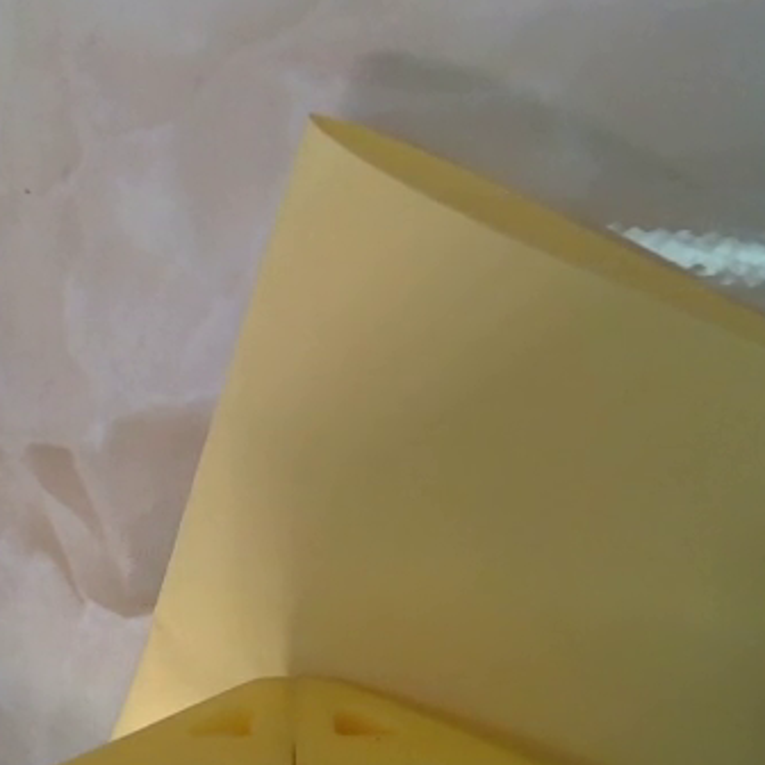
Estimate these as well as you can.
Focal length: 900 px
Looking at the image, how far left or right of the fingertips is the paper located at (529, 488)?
Right 2 cm.
